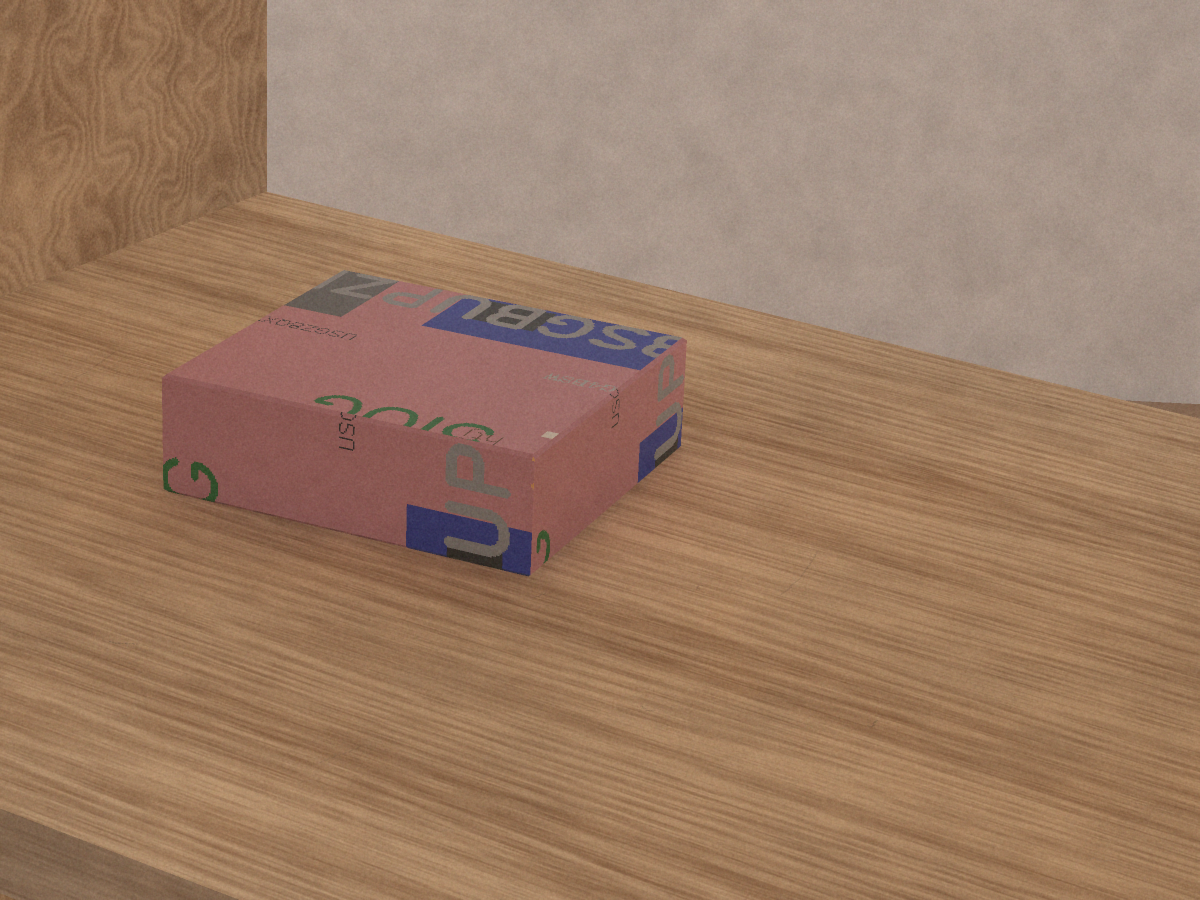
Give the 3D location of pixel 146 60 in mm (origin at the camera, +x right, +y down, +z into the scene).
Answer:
(-117, -100, 774)

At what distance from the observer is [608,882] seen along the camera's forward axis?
1.645 feet

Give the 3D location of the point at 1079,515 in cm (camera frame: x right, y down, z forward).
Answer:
(10.4, 1.4, 65.1)

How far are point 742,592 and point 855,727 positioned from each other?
5.9 cm

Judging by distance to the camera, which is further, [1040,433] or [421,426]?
[1040,433]

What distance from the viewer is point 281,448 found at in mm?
624

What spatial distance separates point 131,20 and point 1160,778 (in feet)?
1.168

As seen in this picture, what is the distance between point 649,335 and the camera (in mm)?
664

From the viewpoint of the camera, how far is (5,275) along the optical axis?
0.746 metres

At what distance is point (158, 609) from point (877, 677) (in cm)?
14.1

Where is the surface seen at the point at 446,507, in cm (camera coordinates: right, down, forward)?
(-3.1, 1.2, 61.2)

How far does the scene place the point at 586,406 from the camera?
62.4 centimetres

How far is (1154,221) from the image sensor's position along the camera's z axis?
3425 mm

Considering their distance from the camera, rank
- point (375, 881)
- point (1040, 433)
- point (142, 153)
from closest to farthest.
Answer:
point (375, 881), point (1040, 433), point (142, 153)

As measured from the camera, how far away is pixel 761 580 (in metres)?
0.613

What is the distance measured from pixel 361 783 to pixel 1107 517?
0.200 m

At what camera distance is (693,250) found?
345.3cm

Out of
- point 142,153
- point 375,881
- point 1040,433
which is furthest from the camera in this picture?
point 142,153

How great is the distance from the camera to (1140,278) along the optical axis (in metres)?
3.452

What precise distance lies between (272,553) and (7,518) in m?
0.058

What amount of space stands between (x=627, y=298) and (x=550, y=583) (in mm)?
172

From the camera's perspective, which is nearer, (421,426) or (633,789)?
(633,789)
